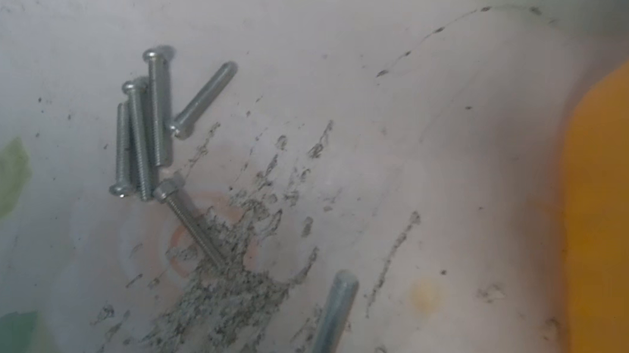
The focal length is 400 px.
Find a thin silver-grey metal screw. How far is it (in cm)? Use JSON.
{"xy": [183, 122], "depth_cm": 15.3}
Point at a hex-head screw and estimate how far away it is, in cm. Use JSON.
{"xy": [135, 87], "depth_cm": 15.4}
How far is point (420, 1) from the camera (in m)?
0.17
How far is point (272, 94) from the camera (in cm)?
15.9
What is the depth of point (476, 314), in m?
0.14
